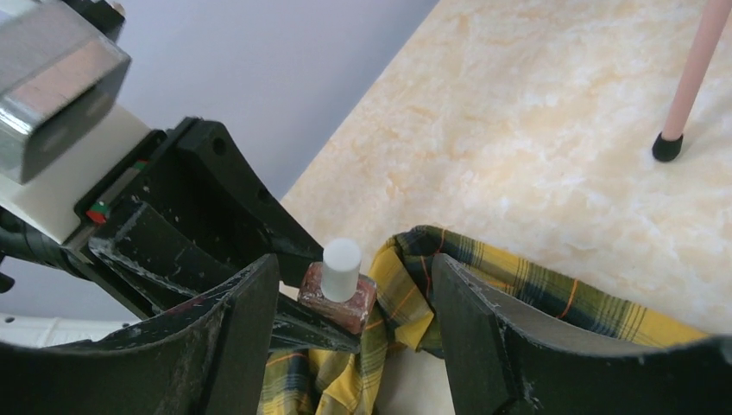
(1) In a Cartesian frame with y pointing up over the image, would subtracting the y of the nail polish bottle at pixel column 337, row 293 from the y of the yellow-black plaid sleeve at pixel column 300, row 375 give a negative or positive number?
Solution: negative
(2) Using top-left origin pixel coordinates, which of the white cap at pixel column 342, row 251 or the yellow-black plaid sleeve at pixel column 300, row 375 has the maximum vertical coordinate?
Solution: the yellow-black plaid sleeve
